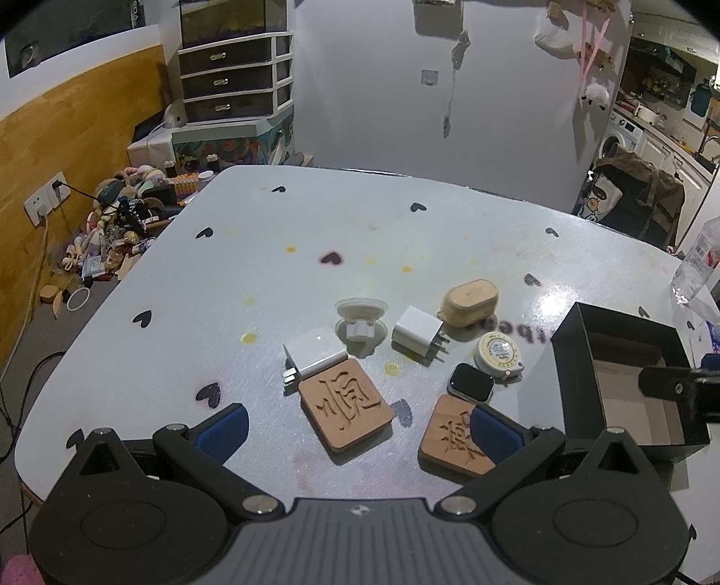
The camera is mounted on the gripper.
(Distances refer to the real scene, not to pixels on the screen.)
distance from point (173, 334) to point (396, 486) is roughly 30.0 cm
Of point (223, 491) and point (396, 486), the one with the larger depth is point (396, 486).
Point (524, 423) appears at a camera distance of 30.8 cm.
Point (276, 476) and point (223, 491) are 23.2 cm apart.
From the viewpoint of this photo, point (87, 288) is 67.9 cm away.
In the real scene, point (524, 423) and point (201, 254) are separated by 47.6 cm, point to point.
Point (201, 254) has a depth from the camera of 45.1 cm.
